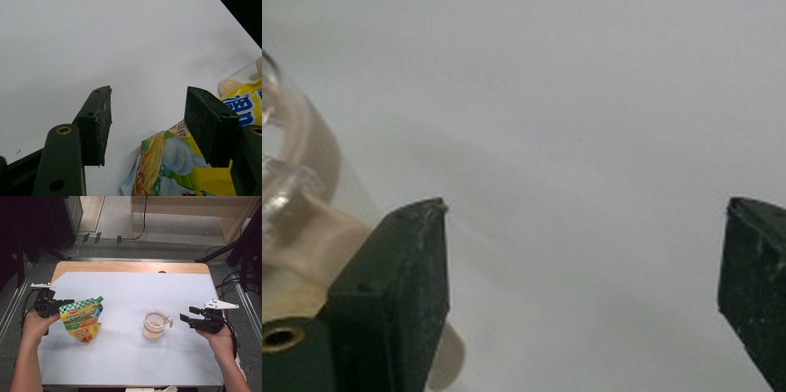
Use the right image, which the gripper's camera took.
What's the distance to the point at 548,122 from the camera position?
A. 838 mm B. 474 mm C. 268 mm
C
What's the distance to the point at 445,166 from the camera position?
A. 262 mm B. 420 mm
A
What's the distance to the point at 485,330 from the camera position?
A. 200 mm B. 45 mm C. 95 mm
A
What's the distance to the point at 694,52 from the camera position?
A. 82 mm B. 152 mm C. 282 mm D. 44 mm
C
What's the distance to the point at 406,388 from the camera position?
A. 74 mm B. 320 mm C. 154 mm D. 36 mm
A
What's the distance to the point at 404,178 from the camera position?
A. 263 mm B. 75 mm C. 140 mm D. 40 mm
A
